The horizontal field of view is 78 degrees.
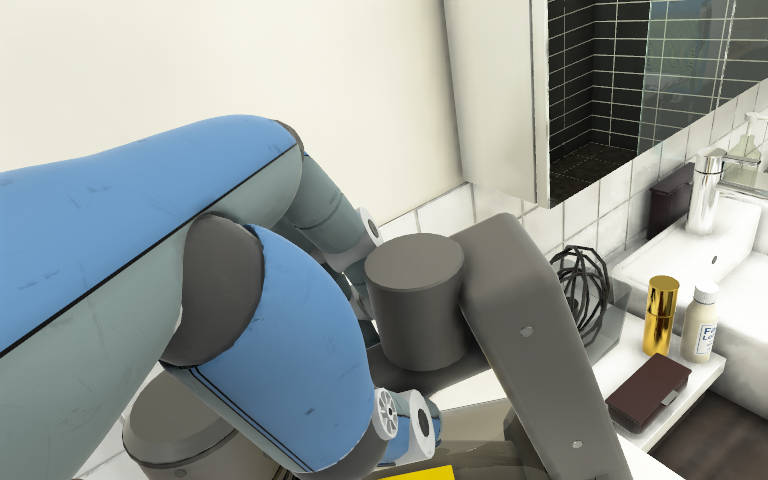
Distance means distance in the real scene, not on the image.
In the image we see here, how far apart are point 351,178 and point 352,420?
43.1 centimetres

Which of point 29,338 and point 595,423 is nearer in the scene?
point 29,338

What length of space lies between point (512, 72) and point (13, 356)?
51.3 cm

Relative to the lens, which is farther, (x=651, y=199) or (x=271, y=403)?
(x=651, y=199)

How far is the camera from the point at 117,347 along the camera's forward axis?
8.4 centimetres

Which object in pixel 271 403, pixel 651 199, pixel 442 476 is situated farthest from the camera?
pixel 651 199

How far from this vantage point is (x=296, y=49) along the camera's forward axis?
468 millimetres

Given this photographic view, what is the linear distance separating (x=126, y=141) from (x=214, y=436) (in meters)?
0.29

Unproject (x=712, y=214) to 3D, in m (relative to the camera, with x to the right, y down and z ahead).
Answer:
(0.602, -0.047, 0.872)

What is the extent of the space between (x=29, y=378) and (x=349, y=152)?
0.49m

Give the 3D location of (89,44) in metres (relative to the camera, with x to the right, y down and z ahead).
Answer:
(-0.231, -0.154, 0.374)

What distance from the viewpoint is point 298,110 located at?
1.607 ft

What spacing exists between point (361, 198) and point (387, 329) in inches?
14.24

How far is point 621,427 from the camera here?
66.2cm

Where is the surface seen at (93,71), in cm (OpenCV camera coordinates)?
(-23.3, -13.5, 38.1)

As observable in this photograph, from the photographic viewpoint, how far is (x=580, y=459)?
26.0 centimetres

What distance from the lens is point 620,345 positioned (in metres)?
0.78

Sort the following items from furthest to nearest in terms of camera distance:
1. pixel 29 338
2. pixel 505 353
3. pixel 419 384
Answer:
pixel 419 384 → pixel 505 353 → pixel 29 338

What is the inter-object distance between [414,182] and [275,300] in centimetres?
50.6

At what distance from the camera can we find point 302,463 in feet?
0.47

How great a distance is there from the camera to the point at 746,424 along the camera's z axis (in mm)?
735

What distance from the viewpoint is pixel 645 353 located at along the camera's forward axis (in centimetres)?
75.9

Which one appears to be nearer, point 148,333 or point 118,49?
point 148,333
